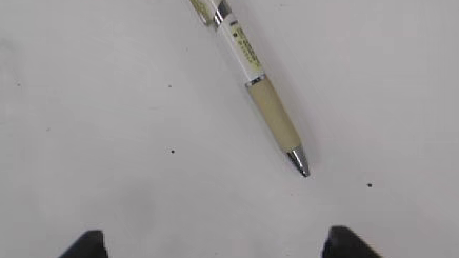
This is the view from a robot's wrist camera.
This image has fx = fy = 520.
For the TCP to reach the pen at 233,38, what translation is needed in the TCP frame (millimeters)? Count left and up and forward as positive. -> [-13, 14, 143]
